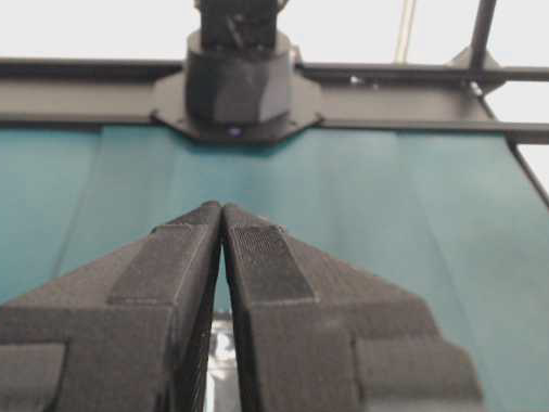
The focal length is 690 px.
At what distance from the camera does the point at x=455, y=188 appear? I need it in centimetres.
63.4 centimetres.
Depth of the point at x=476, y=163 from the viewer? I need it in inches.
26.6 inches.
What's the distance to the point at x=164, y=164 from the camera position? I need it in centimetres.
64.0 centimetres.
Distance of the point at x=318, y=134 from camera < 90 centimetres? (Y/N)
Y.
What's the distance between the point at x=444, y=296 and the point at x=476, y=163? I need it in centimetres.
21.6 centimetres.
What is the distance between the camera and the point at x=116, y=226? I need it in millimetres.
554 millimetres.
